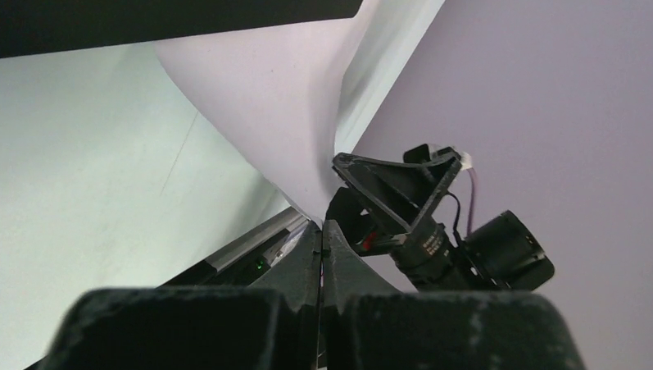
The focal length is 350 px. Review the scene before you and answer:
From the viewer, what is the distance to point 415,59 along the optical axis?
586mm

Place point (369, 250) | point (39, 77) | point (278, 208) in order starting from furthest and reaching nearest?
point (278, 208) > point (369, 250) > point (39, 77)

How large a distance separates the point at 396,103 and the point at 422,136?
72 millimetres

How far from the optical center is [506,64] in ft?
1.80

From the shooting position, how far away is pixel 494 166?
58.6cm

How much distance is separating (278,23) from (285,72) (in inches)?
1.38

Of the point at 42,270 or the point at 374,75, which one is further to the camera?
the point at 374,75

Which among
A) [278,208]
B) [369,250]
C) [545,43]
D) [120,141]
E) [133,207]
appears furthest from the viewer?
[545,43]

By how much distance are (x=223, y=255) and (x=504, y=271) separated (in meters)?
0.27

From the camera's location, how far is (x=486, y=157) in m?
0.59

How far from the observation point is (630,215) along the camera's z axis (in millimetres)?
540

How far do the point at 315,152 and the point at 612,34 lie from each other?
1.700 ft

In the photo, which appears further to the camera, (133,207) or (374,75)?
(374,75)

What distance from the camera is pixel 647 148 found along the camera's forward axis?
0.51 m

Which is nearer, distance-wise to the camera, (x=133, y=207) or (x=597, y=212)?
(x=133, y=207)

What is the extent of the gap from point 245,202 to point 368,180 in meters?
0.11

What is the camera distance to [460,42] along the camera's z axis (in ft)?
1.84

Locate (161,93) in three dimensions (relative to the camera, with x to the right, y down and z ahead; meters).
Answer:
(-0.065, -0.036, 0.139)

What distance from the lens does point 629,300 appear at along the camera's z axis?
565 mm

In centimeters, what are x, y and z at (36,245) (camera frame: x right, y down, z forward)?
(-10.9, 2.3, 13.1)

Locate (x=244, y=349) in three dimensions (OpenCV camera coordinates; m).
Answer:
(-0.007, 0.014, 0.031)

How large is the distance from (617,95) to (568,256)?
0.854 feet

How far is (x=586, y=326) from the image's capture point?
1.951 feet
